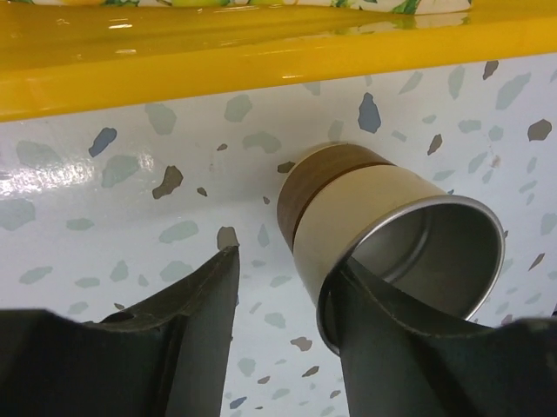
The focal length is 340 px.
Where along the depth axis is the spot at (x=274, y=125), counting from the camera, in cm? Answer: 16.9 cm
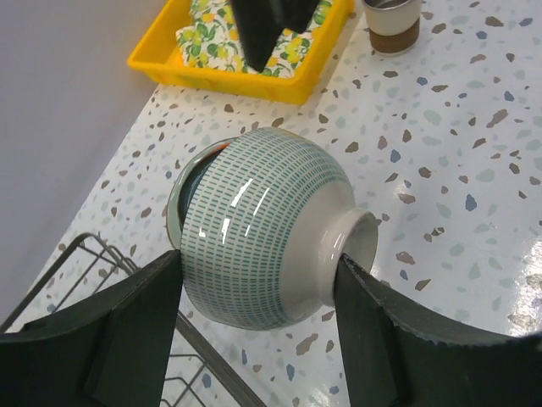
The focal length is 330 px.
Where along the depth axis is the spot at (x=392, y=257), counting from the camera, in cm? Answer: 36.7 cm
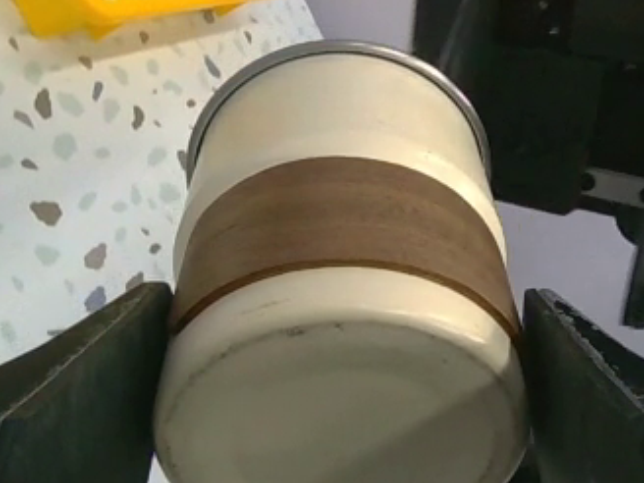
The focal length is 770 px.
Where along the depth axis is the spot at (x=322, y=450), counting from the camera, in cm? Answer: 12.9 cm
